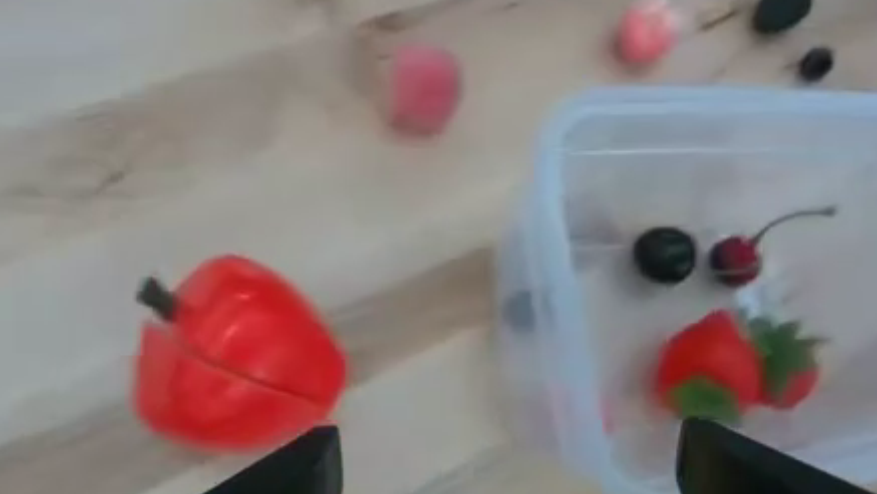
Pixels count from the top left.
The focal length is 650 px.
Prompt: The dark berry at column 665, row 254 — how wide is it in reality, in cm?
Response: 2.4 centimetres

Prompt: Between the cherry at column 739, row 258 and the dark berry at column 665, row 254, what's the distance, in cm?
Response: 4.0 centimetres

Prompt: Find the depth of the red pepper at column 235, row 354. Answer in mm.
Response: 176 millimetres

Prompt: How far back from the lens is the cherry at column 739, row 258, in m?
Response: 0.274 metres

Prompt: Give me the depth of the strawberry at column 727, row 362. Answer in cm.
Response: 23.6 centimetres

